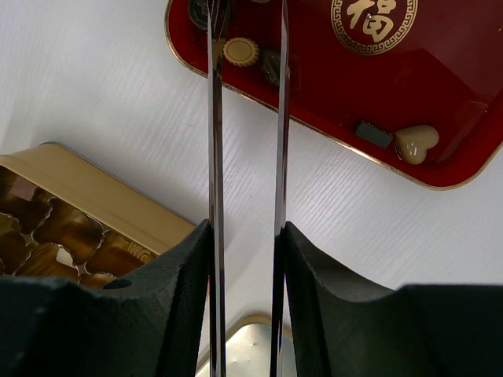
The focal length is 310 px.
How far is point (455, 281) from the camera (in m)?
0.266
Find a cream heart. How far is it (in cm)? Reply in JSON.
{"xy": [416, 143], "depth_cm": 21.6}
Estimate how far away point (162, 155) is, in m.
0.246
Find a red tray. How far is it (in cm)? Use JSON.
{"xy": [440, 86], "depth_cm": 21.2}
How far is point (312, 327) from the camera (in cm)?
6.7
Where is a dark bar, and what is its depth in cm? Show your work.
Location: (372, 133)
Edges: (356, 126), (390, 143)
Size in pixels = sqrt((390 - 356)**2 + (143 - 126)**2) = 38 px
True size ~ 2.7 cm
Distance from the camera = focal length * true size / size in pixels = 310 * 2.7 / 38 = 22.0 cm
